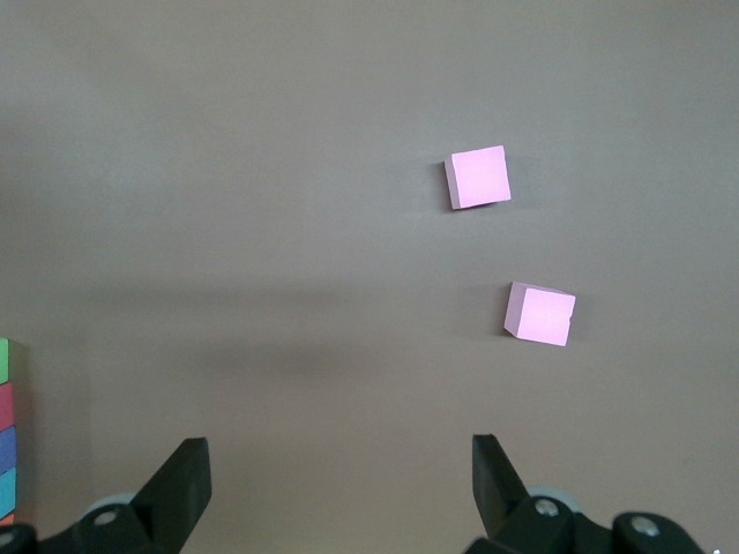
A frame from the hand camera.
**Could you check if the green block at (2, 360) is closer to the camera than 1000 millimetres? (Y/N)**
Y

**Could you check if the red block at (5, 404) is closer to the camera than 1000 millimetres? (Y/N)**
Y

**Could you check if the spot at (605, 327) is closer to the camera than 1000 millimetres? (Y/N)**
Y

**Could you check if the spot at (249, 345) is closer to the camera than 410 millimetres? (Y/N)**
N

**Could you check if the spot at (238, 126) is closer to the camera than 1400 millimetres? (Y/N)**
Y

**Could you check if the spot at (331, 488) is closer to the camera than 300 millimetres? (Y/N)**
N

